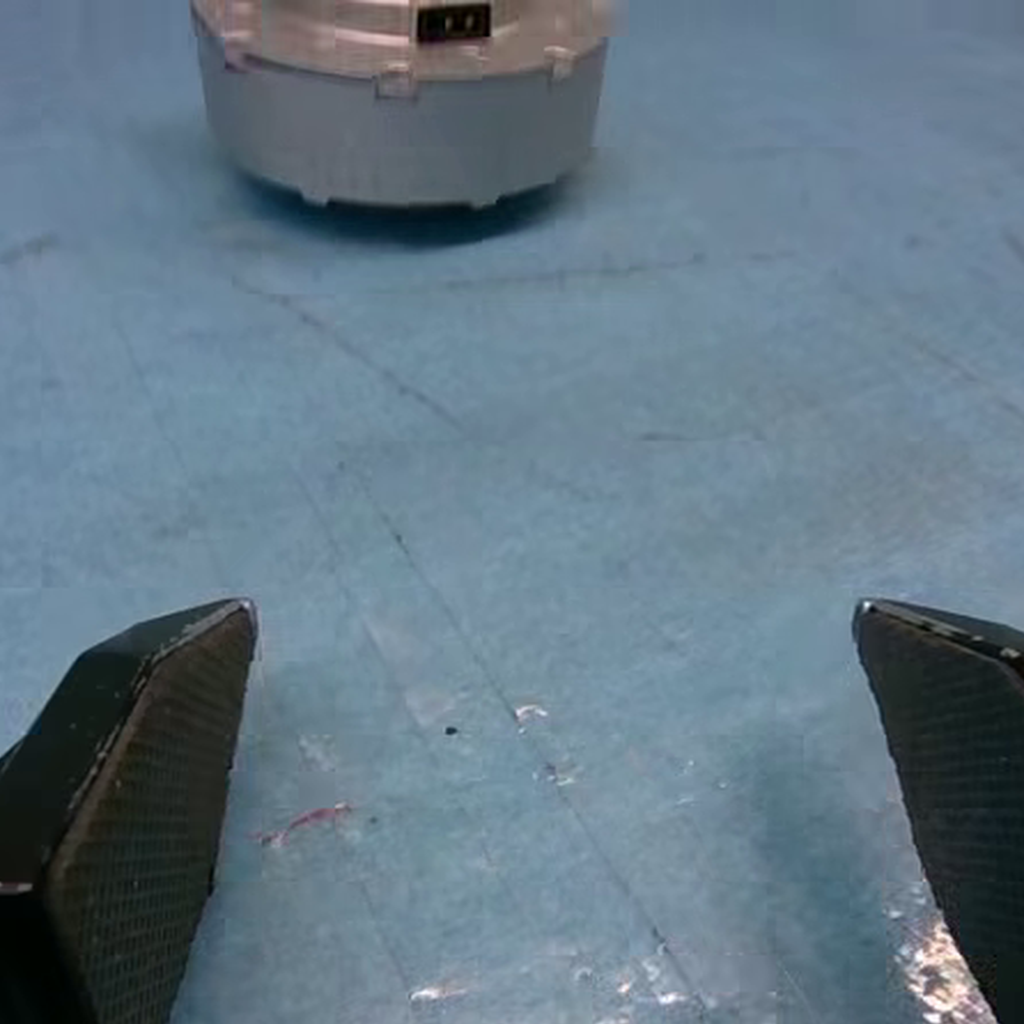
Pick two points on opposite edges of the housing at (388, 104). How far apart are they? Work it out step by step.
Real size ~ 8.4 cm
Opposite edges: (205, 104), (598, 104)
Size in the image = 598 - 205 = 393 px
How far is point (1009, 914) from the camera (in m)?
0.075
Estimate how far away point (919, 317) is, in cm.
19.6
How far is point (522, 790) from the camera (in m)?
0.112
